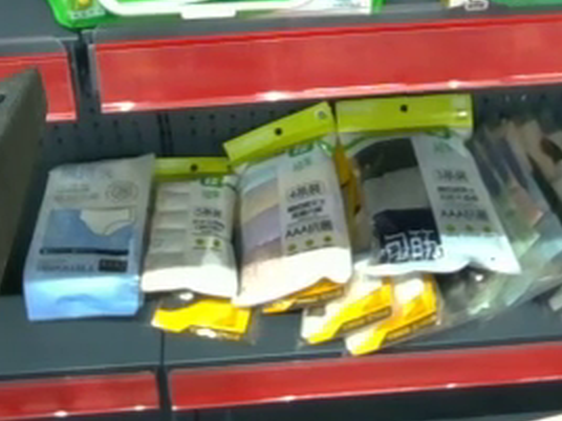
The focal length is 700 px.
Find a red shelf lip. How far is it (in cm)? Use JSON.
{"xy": [500, 51], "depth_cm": 40.3}
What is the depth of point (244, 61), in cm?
38.8
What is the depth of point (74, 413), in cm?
71.0
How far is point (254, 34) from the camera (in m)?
0.387
